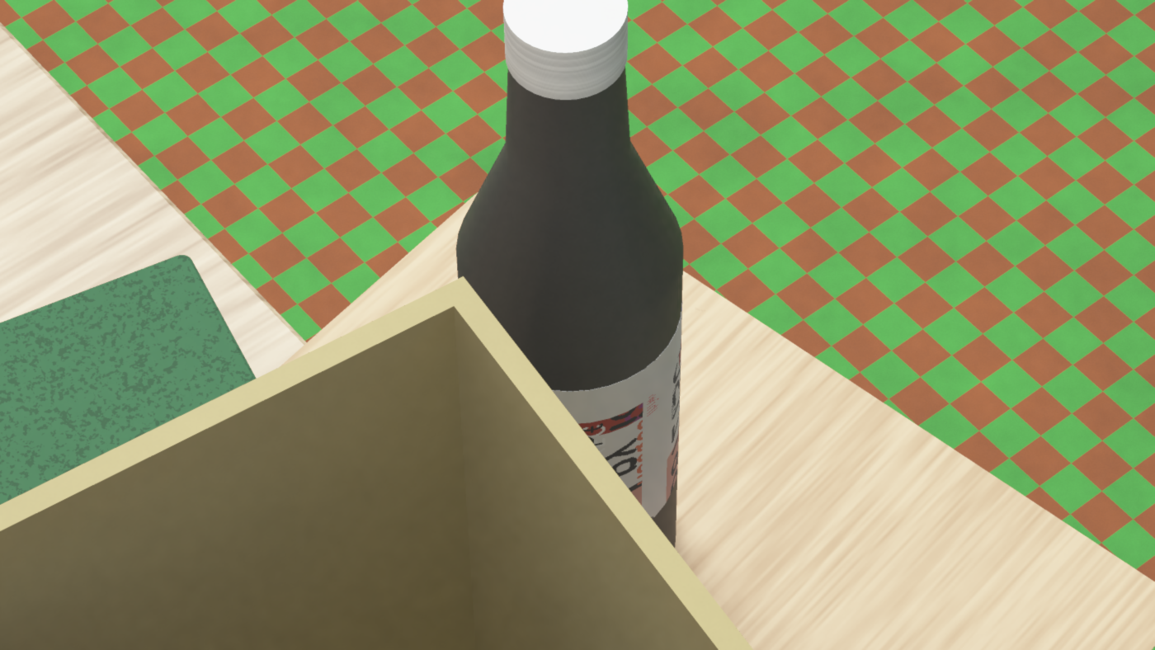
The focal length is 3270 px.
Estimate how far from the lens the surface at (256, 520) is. 827 mm
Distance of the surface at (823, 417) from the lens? 996 mm
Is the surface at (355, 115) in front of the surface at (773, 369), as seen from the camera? no
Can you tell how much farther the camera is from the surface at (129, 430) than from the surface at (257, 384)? 153 mm
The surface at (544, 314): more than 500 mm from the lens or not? yes
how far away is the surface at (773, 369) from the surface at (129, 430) 200 mm
